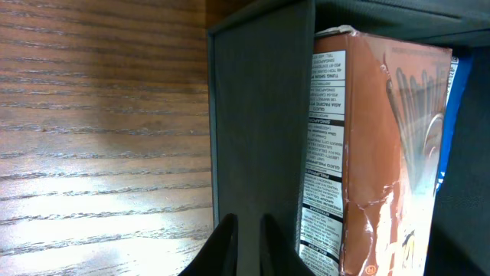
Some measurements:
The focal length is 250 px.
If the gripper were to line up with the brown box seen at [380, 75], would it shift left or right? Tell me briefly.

From what I can see, right.

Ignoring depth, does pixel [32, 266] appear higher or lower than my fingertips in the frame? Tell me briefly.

Pixel [32, 266] is lower in the frame.

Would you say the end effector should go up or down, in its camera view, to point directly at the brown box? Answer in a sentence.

It has to go up to point at the brown box.

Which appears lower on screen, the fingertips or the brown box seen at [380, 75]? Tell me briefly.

In the image, the fingertips appear lower than the brown box seen at [380, 75].

